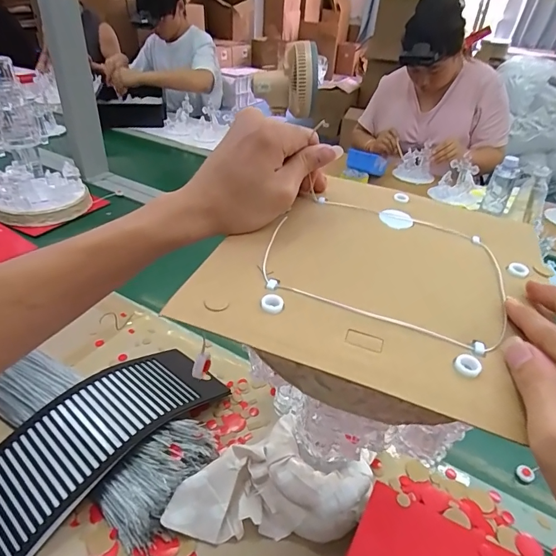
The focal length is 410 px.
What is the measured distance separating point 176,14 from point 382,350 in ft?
6.007

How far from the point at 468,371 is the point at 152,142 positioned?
164.1cm

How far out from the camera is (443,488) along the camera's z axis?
499 mm

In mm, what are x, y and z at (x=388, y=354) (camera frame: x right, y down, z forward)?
(59, 40, 217)

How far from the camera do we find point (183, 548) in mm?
422

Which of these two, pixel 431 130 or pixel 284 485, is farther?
pixel 431 130

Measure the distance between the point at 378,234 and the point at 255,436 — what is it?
0.347 metres

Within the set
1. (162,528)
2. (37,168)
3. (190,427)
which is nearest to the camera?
(162,528)

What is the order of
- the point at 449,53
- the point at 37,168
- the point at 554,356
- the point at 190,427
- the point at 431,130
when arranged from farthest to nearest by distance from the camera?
the point at 431,130, the point at 449,53, the point at 37,168, the point at 190,427, the point at 554,356

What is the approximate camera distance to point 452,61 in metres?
1.264

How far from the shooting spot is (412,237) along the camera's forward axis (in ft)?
1.027

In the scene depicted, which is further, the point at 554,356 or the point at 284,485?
the point at 284,485

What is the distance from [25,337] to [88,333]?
0.418 metres

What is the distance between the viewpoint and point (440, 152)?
1.248 metres

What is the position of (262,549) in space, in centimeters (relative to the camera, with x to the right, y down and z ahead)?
(-1.7, 28.6, 43.1)

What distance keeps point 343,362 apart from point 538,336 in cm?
10.5

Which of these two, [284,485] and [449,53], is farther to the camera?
[449,53]

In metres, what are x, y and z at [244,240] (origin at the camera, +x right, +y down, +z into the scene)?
(-0.023, -0.026, 0.284)

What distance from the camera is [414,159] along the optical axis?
1269mm

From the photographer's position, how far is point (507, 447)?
0.540 metres

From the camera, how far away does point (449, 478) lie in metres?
0.506

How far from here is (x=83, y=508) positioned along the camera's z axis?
446 mm

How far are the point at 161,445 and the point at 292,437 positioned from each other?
0.153 m
